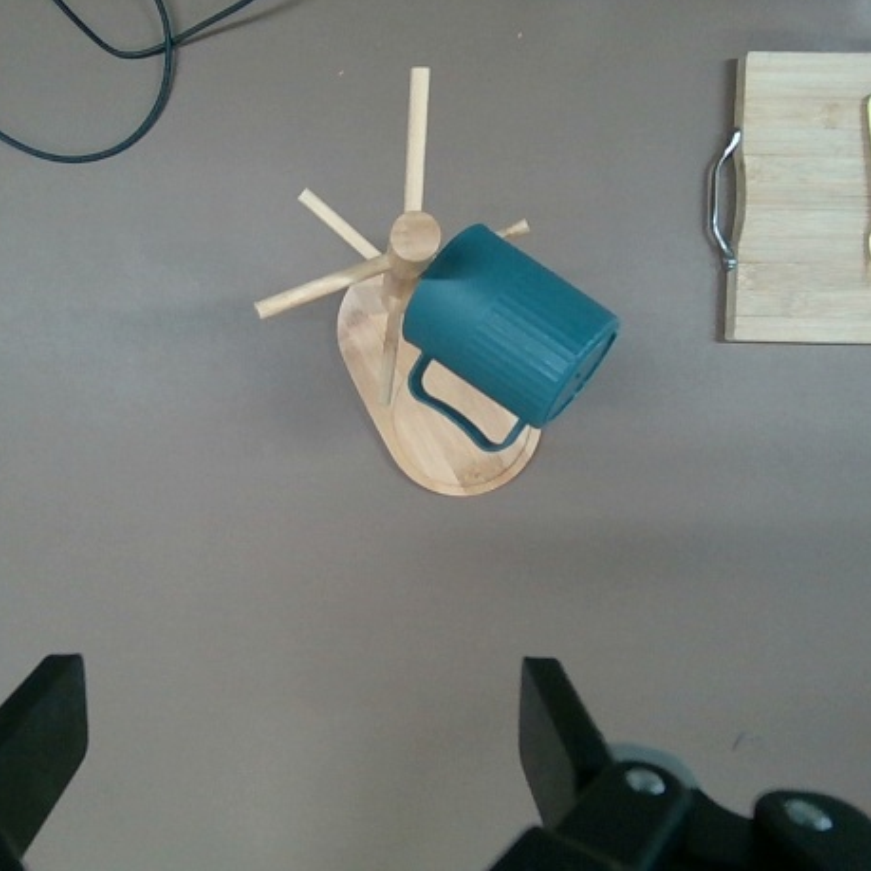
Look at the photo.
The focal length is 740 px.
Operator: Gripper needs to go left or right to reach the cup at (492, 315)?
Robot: That's right.
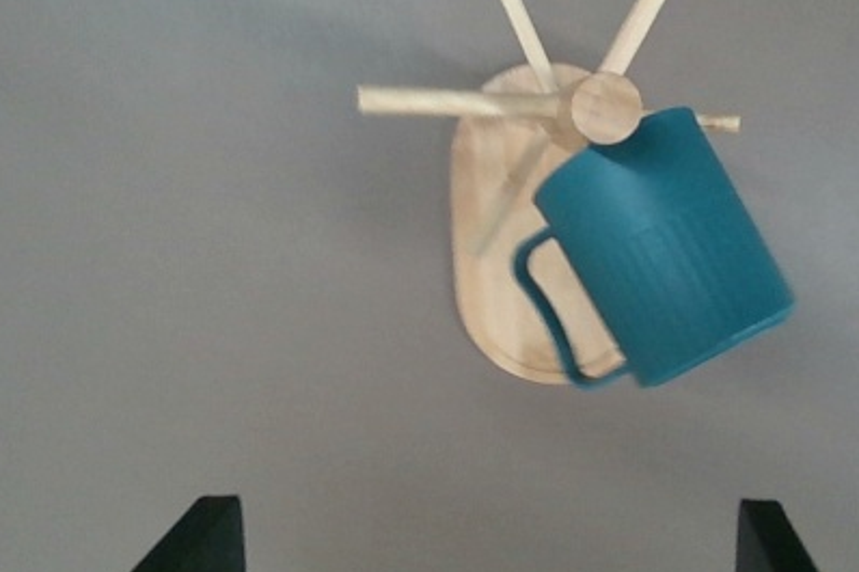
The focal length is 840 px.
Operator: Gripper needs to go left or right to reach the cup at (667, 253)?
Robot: That's right.
